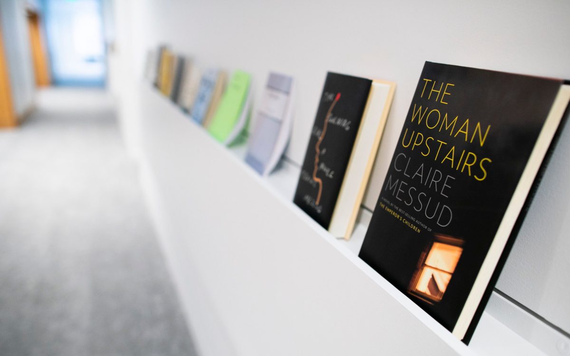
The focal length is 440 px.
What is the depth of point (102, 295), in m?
1.466
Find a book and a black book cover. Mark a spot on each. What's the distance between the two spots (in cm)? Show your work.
Book: at (341, 150), depth ≈ 62.5 cm
Black book cover: at (455, 182), depth ≈ 46.9 cm
Difference across the image ≈ 11.1 cm
Depth difference = 62.5 - 46.9 = 15.6 cm
Distance = √(difference across the image² + depth difference²) = √(11.1² + 15.6²) = 19.1 cm
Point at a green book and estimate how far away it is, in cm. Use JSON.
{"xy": [232, 108], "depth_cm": 102.9}
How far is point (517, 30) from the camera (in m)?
0.474
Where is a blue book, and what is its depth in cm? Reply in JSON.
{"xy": [271, 124], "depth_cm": 87.2}
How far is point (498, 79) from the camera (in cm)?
44.0
